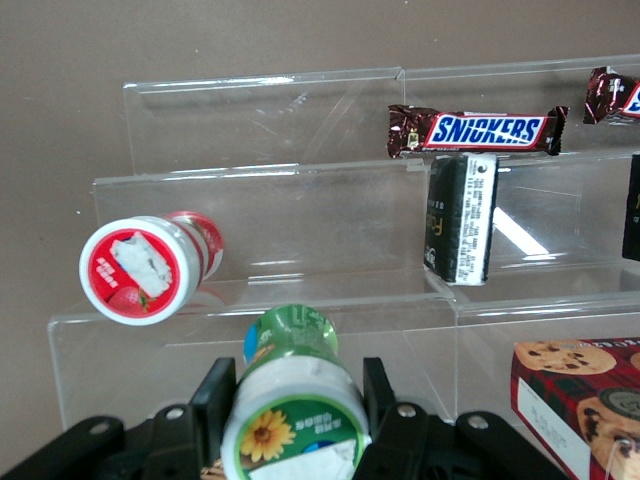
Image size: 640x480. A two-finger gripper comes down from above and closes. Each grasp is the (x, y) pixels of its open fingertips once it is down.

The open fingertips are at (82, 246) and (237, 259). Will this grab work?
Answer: Yes

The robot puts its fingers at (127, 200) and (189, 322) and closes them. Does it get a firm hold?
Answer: Yes

